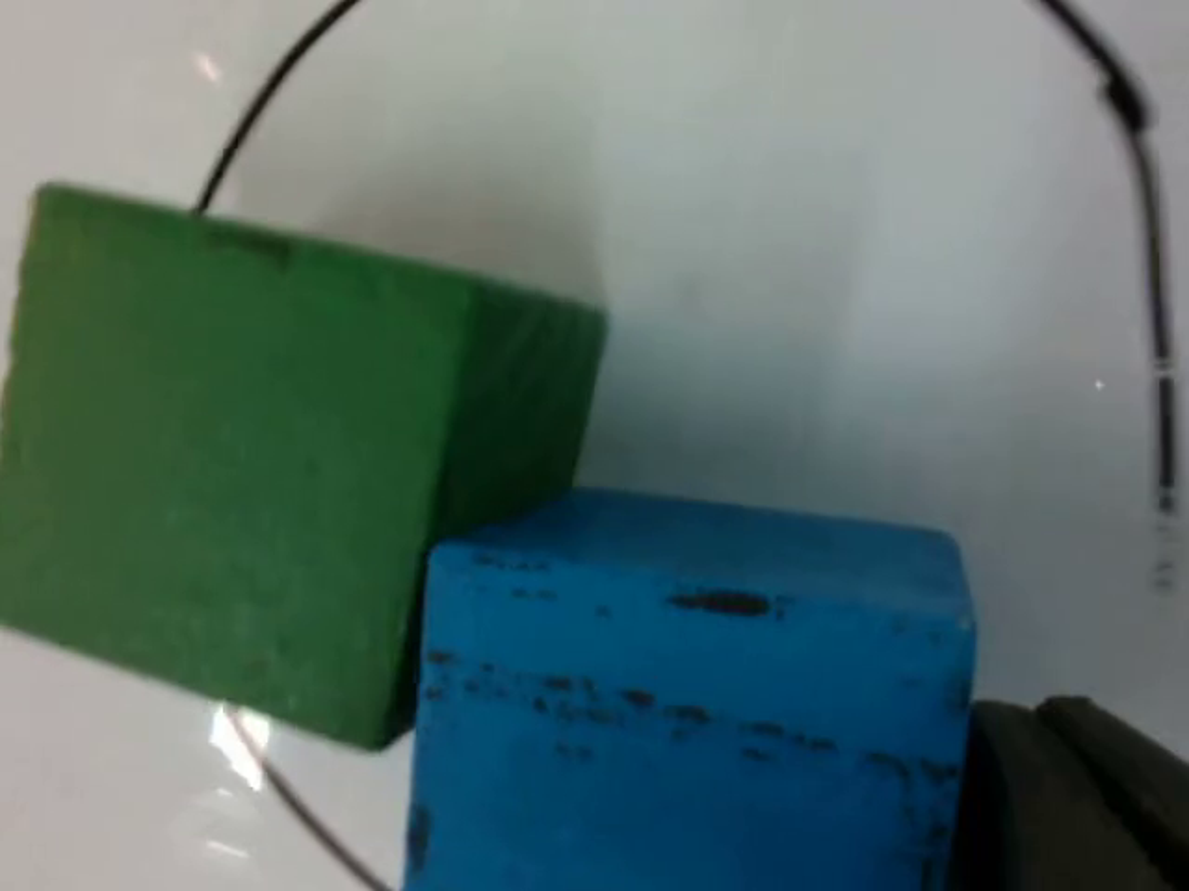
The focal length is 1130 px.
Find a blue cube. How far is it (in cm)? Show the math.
Location: (682, 695)
Edge pixels: (420, 691), (968, 691)
Apparent size = 968 − 420 = 548 px
Actual size ≈ 5.2 cm
Distance = focal length × actual size / apparent size = 1130 × 5.2 / 548 = 10.7 cm
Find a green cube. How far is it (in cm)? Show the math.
Location: (253, 416)
Edge pixels: (222, 696), (326, 244)
Apparent size = √((326 − 222)² + (696 − 244)²) = 464 px
Actual size ≈ 5.0 cm
Distance = focal length × actual size / apparent size = 1130 × 5.0 / 464 = 12.2 cm
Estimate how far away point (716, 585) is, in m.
0.105
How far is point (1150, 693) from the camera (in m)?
0.141
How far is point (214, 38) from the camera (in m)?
0.173
